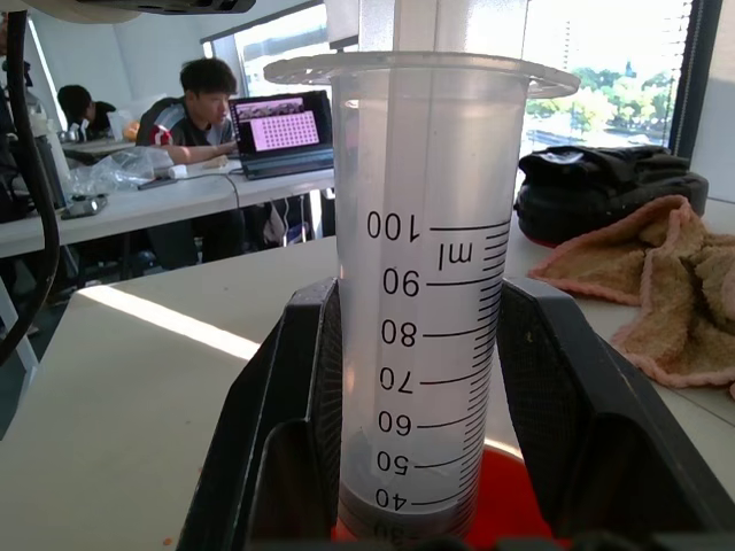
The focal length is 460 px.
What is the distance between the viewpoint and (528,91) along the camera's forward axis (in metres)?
0.082

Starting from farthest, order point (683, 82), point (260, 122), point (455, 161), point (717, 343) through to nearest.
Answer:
point (260, 122), point (683, 82), point (717, 343), point (455, 161)

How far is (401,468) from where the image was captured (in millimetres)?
92

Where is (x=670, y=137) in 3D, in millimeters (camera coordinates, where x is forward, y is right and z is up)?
(827, 576, 253)

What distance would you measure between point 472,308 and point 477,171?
2.5cm

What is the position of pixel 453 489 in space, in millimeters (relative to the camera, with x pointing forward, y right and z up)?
(94, 20, -46)

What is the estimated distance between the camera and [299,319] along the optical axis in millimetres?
77

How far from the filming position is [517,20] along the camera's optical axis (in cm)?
7.4

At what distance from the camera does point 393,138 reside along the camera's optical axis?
0.244 feet

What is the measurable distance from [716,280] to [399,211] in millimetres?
348

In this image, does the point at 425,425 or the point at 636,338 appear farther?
the point at 636,338

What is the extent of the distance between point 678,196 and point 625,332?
0.643ft

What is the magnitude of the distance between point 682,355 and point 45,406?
1.463ft

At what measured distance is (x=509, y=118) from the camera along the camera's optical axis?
0.250 ft

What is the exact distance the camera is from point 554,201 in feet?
1.635

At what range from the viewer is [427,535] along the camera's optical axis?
0.308 ft

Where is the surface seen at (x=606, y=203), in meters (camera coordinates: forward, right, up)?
(0.480, 0.265, 0.075)

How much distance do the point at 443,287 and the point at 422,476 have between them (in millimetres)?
42

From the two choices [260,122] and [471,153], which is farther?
[260,122]

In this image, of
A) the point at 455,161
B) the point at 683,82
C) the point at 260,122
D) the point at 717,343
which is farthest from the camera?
the point at 260,122

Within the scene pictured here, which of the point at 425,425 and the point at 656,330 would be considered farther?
the point at 656,330

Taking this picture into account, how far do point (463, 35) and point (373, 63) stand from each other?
0.053ft

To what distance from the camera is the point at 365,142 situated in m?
0.077
